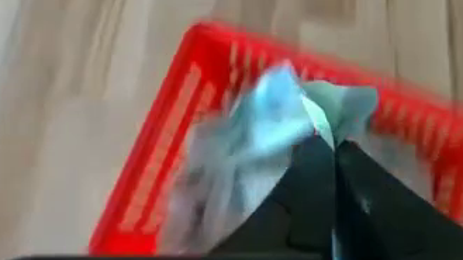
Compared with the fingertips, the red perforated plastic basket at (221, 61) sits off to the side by 4.6 centimeters to the left.
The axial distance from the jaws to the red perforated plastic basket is 11.7 centimeters.
